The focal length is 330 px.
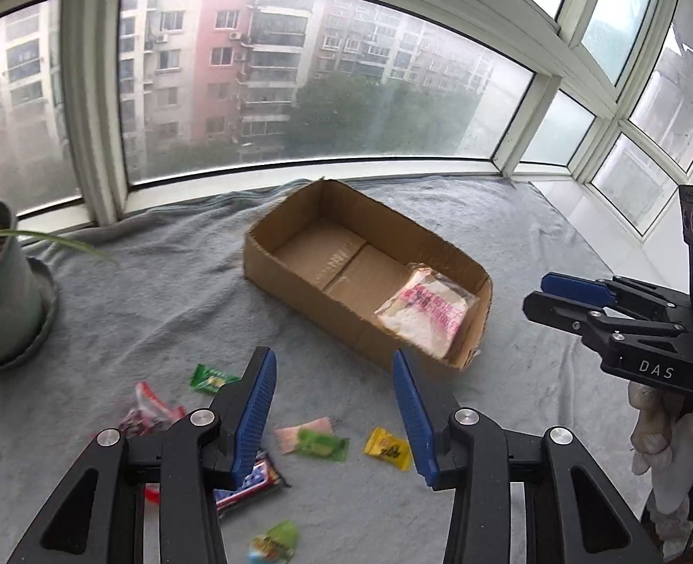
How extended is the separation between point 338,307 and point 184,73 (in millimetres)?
326

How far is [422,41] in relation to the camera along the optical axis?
16.22 inches

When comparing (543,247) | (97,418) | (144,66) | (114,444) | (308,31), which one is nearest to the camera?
(114,444)

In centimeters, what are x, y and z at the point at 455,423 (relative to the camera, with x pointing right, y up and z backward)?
(2.8, -3.6, -7.5)

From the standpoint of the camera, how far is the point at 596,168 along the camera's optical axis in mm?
1057

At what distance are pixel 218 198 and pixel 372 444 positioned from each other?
0.358 m

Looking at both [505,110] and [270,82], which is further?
[505,110]

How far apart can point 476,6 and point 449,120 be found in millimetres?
282

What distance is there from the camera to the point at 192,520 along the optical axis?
0.149ft

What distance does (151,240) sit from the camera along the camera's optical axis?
348mm

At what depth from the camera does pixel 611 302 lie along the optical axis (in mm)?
168

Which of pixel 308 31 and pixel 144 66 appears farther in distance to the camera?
pixel 308 31

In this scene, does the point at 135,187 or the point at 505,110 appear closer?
the point at 135,187

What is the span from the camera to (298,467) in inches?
9.58

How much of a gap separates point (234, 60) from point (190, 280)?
27.1 cm

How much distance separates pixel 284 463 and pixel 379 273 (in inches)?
9.97

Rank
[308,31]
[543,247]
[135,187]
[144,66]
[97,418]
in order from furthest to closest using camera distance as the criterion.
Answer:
[543,247], [135,187], [308,31], [144,66], [97,418]

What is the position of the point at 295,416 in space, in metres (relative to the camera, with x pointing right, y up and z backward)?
(-0.045, -0.121, -0.272)

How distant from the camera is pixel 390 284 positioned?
406mm

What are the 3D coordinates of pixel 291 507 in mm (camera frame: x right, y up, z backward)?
(-43, -185, -218)

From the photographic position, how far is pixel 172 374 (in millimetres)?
261

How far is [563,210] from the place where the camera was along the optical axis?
79.7cm

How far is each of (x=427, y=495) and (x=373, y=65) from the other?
551 mm
